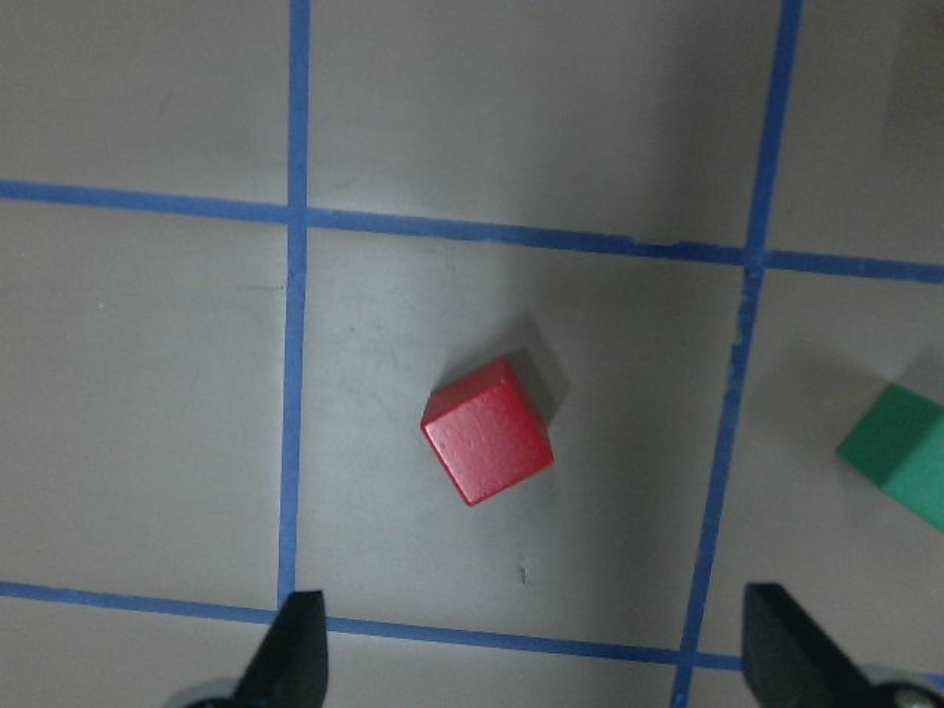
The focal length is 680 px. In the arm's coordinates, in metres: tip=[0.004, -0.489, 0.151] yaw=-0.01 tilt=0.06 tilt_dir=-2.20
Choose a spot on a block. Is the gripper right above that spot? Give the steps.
Block: at (483, 427)
Where the gripper would land: (515, 423)
Error right in the image ≈ -0.015 m
Error up in the image ≈ -0.001 m
Image right, in the arm's axes = (cos(yaw), sin(yaw)) = (cos(-0.01), sin(-0.01)) = (1.000, -0.010)
Image up, in the arm's axes = (-sin(yaw), cos(yaw)) = (0.010, 1.000)
Move = error right * image right + error up * image up = -0.015 * (1.000, -0.010) + (-0.001) * (0.010, 1.000) = (-0.015, -0.001) m
Goal = tip + move = (0.004, -0.489) + (-0.015, -0.001) = (-0.011, -0.490) m
Distance to move = sqrt((-0.015)^2 + (-0.001)^2) = 0.015 m
Lined up (within 0.02 m)? 0.015 < 0.02, so yes
